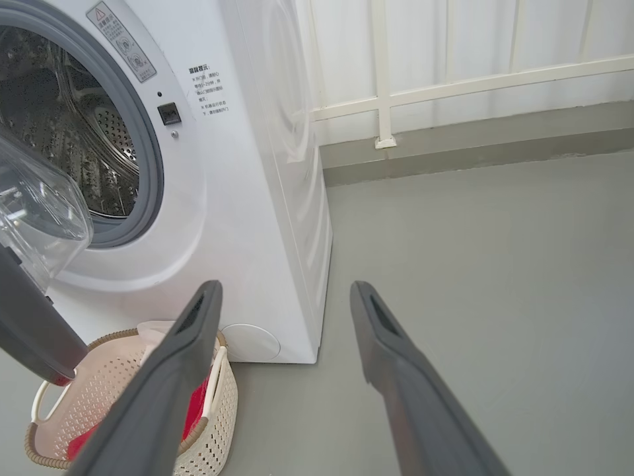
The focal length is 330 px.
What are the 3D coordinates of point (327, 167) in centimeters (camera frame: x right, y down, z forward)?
(3.3, -24.0, 112.2)

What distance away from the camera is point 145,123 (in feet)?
1.166

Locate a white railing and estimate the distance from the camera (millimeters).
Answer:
(481,80), 1077 millimeters

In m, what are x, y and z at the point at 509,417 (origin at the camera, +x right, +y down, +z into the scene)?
(0.259, 0.243, 0.466)

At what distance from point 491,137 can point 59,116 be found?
1174mm

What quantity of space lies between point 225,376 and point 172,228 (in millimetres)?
226

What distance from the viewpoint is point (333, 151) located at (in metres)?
1.213

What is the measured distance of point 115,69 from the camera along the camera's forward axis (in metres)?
0.320

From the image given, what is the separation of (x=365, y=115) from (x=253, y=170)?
3.072 ft

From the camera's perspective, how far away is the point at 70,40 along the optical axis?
0.302 metres

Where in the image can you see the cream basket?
[117, 391]

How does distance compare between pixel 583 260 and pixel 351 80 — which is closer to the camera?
pixel 583 260

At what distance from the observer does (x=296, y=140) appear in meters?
0.526

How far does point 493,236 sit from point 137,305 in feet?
2.500

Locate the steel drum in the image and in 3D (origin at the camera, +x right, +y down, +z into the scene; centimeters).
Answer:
(64,131), at (-51.9, -22.0, 60.1)

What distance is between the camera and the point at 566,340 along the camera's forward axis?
546 mm

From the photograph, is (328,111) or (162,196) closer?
(162,196)

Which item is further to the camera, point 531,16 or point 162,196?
point 531,16

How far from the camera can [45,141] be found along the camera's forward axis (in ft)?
1.852

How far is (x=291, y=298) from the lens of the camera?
46.6 centimetres
